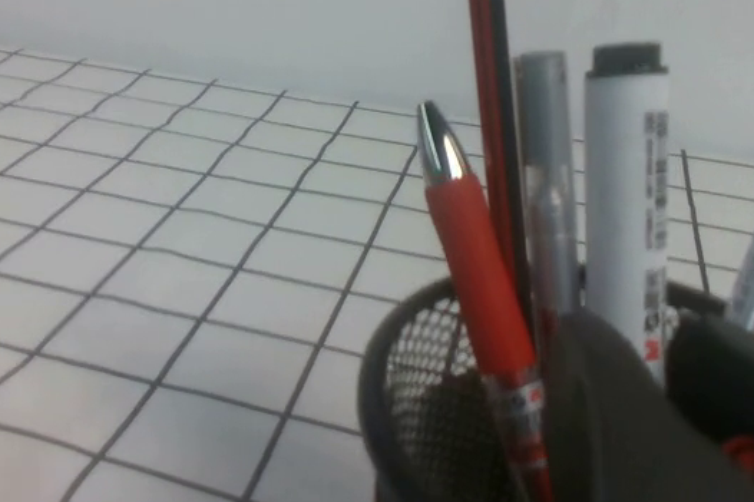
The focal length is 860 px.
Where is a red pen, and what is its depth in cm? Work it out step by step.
Location: (493, 317)
Edge pixels: (464, 318), (517, 301)
Span in pixels = sqrt((517 - 464)^2 + (318 - 301)^2) = 56 px
Real span: about 1.1 cm
Depth = focal length * real span / span in pixels = 860 * 1.1 / 56 = 16.9 cm
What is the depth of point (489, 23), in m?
0.17
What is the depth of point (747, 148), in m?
0.49
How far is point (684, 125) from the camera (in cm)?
50.0
